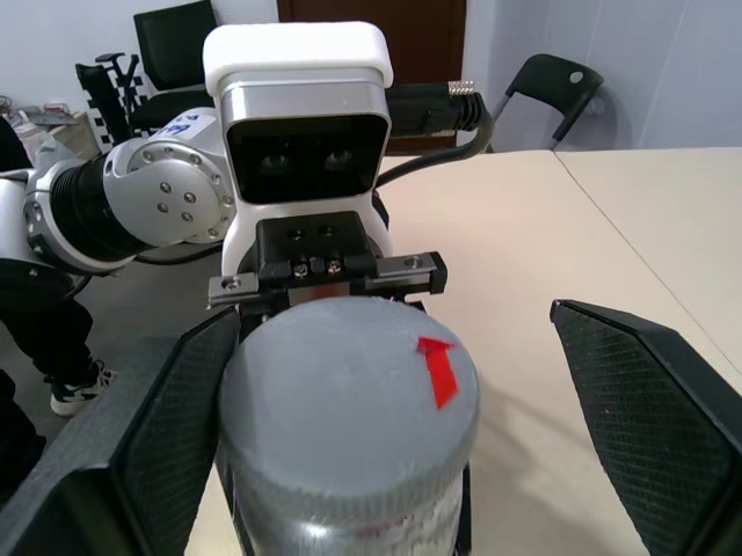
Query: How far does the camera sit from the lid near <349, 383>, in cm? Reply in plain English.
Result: The range from the camera to the lid near <349, 383> is 8.2 cm.
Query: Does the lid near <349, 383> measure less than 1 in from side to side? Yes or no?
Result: No
